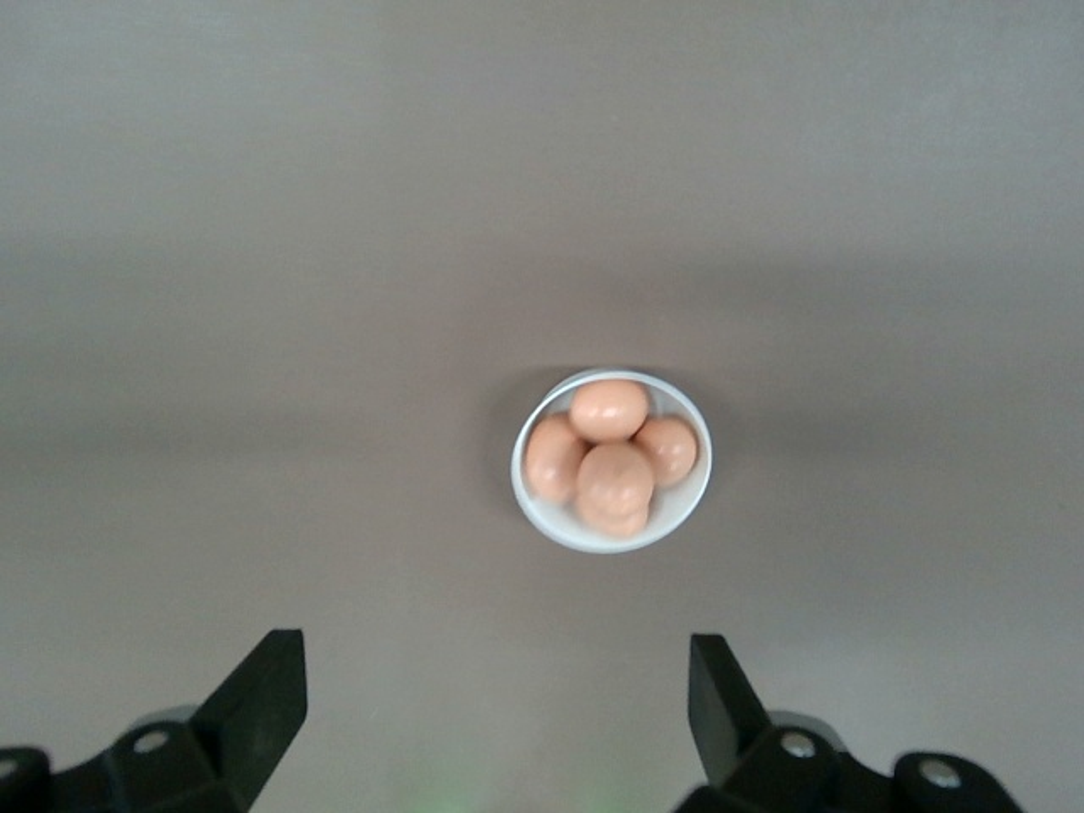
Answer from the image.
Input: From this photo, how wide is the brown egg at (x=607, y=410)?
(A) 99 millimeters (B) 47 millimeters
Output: B
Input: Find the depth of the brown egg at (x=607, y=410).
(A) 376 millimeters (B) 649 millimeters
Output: A
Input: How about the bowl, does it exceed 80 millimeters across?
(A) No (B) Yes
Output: B
